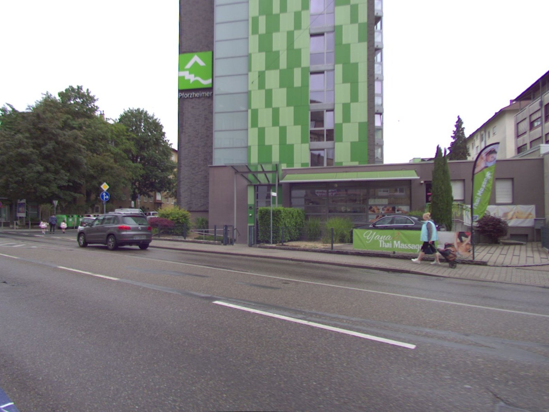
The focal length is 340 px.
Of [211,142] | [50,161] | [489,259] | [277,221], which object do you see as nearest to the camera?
[489,259]

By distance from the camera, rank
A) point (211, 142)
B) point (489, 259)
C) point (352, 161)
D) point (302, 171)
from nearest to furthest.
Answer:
point (489, 259) → point (302, 171) → point (352, 161) → point (211, 142)

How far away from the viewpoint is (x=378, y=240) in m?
13.3

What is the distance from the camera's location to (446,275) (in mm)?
9926

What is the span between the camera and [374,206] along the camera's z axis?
20.4 meters

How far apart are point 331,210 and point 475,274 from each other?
13.7m

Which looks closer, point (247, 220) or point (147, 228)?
point (147, 228)

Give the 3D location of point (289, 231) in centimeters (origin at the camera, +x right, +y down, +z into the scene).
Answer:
(79, 130, 1836)

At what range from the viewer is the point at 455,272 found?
10367 mm

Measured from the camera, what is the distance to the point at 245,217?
24.1 meters

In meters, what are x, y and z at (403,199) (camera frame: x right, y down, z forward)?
(8.28, -0.41, 22.69)

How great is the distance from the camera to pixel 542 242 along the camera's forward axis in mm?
17464

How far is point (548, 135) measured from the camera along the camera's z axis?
123ft

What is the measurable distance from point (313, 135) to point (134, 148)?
138 ft

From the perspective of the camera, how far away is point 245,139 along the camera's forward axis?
2452cm

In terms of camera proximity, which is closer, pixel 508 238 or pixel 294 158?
pixel 508 238

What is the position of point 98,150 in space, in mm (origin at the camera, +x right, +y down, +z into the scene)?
(-24657, -7604, 46258)

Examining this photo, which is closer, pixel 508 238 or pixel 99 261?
pixel 99 261

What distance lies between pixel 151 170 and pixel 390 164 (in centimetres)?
4987

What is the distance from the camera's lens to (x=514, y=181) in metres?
18.4

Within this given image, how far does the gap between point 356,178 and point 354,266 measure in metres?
9.01

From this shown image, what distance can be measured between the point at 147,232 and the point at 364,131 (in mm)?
15485

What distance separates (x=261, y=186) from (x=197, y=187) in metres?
5.82
